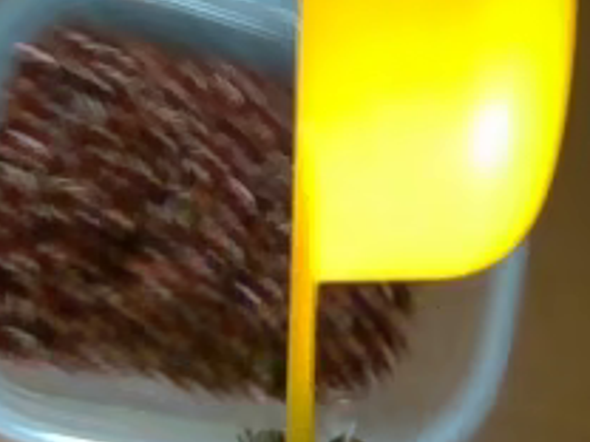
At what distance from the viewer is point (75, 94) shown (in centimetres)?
23.5

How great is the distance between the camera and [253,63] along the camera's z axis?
0.833 feet

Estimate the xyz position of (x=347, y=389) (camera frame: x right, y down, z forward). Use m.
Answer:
(0.016, 0.049, 0.278)

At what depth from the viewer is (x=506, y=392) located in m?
0.36

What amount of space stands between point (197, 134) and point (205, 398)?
7.4 centimetres

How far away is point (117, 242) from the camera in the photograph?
24.6cm

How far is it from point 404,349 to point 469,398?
0.097ft

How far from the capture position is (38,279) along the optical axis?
0.23 metres

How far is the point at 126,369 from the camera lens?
9.98 inches

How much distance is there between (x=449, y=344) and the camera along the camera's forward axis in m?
0.27

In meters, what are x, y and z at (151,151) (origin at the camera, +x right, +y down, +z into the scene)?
(-0.038, -0.019, 0.248)

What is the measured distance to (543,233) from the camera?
1.221ft

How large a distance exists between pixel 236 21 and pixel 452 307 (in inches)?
4.17

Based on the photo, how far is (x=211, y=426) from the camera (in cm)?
23.1

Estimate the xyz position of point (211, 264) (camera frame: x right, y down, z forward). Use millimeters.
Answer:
(-23, 12, 261)
